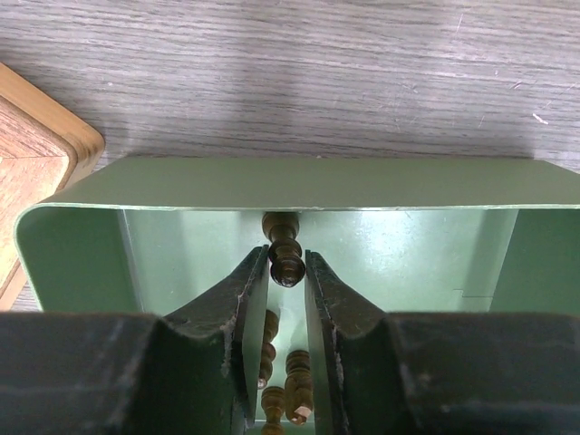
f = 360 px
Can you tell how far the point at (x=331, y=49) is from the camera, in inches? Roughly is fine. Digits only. 5
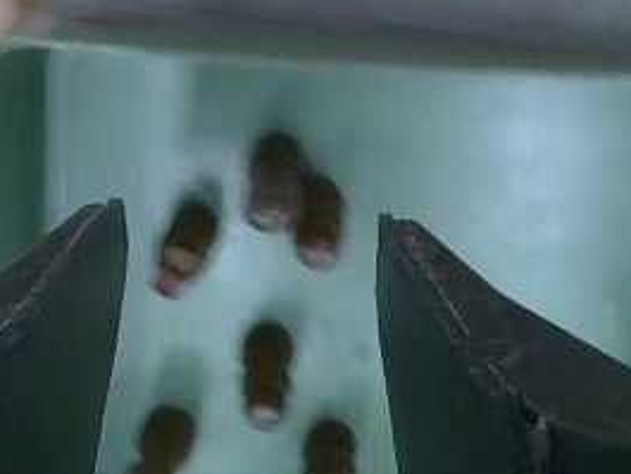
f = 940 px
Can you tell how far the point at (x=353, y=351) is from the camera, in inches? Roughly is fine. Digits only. 11
